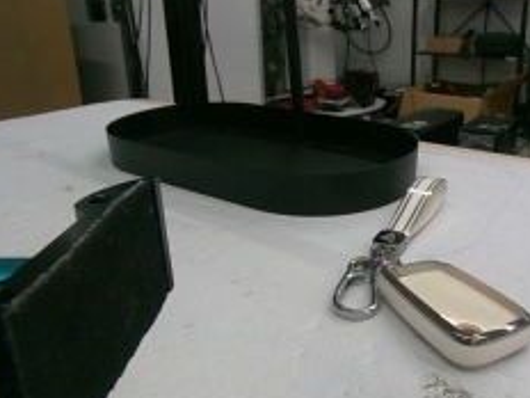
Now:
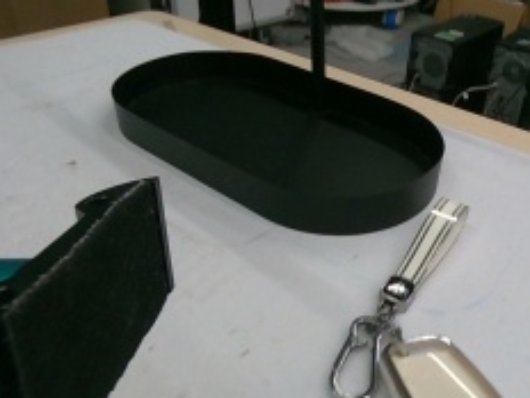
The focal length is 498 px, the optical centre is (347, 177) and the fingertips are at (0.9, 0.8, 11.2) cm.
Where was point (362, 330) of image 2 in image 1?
[359, 268]
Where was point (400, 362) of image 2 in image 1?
[400, 278]
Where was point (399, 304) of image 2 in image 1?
[393, 247]
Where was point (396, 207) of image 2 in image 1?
[379, 188]
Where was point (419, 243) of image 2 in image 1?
[403, 208]
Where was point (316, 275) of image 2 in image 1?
[310, 241]
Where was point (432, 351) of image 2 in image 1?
[430, 270]
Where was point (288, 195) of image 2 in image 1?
[279, 179]
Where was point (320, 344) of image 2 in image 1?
[321, 283]
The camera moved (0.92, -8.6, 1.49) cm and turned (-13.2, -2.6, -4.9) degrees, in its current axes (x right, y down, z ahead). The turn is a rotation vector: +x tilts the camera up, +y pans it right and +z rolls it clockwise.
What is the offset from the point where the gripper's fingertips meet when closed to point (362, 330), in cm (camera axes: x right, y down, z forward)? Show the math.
Same point in image 1: (359, 268)
Lens distortion: small
Without the rotation = (359, 268) rotated by (13.2, 2.6, 4.9) degrees = (379, 154)
Parallax in y = 154 - 330 = -176 px
Pixels from centre = 154 - 177 = -23 px
Depth = (focal length · move down - pixels from centre · move ahead) / parallax = (498 · (-8.6) - (-23) · 1.49) / (-176) = (-4282.8 - (-34.27)) / (-176) = -4248.53 / (-176) = 24.1 cm
Right of the camera = (x - centre x) · depth / focal length = (362 - 347) · 24.1 / 498 = 0.7 cm
Down from the camera = (y - centre y) · depth / focal length = (330 - 177) · 24.1 / 498 = 7.4 cm
Offset = (right, down, depth) - fingertips = (0.7, 7.4, 24.1) - (0.9, 0.8, 11.2) = (-0.2, 6.6, 12.9) cm
Between the fingers? no
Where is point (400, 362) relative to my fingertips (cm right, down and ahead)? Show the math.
Same point in image 1: (400, 278)
Lens distortion: small
Without the rotation = (400, 278) rotated by (13.2, 2.6, 4.9) degrees = (418, 167)
Parallax in y = 167 - 362 = -195 px
Pixels from centre = 167 - 177 = -10 px
Depth = (focal length · move down - pixels from centre · move ahead) / parallax = (498 · (-8.6) - (-10) · 1.49) / (-195) = (-4282.8 - (-14.9)) / (-195) = -4267.9 / (-195) = 21.9 cm
Right of the camera = (x - centre x) · depth / focal length = (400 - 347) · 21.9 / 498 = 2.3 cm
Down from the camera = (y - centre y) · depth / focal length = (362 - 177) · 21.9 / 498 = 8.1 cm
Offset = (right, down, depth) - fingertips = (2.3, 8.1, 21.9) - (0.9, 0.8, 11.2) = (1.4, 7.3, 10.7) cm
Between the fingers? no
